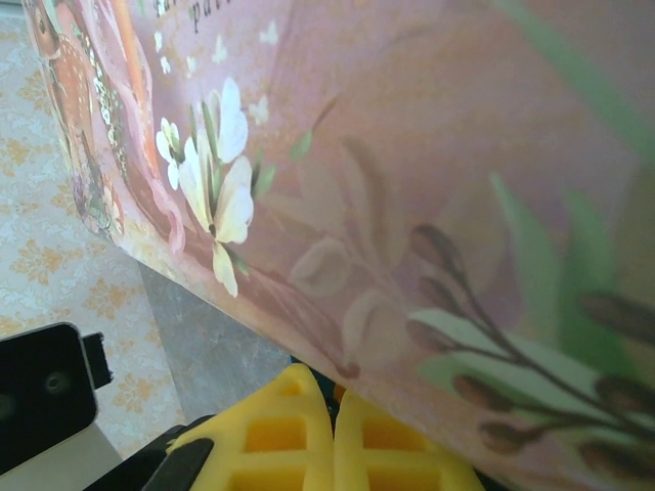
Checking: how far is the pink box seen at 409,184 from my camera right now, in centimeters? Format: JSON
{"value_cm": 5.3}
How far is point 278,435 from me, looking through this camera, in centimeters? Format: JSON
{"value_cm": 7.1}
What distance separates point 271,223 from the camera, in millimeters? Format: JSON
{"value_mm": 75}
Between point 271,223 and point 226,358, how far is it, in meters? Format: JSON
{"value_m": 0.285}
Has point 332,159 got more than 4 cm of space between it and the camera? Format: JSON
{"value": true}
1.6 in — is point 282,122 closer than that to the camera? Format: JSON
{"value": false}
